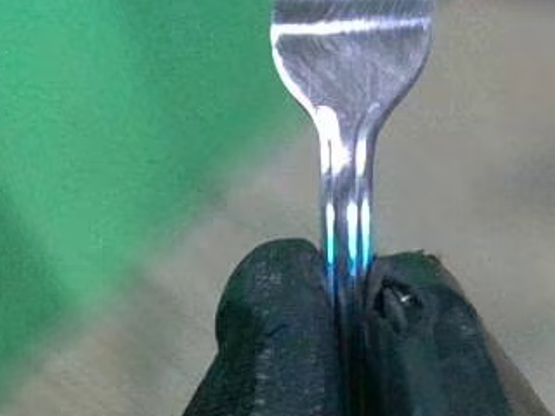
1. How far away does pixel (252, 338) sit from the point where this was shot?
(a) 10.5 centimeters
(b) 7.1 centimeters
b
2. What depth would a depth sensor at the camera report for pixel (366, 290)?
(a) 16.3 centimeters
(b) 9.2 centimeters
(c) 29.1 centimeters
b
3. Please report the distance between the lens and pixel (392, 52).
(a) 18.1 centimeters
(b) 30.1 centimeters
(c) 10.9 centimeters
c
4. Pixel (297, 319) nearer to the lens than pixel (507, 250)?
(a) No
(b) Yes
b
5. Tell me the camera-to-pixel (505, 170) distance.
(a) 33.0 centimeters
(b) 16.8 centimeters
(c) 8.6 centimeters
a
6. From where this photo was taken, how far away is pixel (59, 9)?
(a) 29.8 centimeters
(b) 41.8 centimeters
a
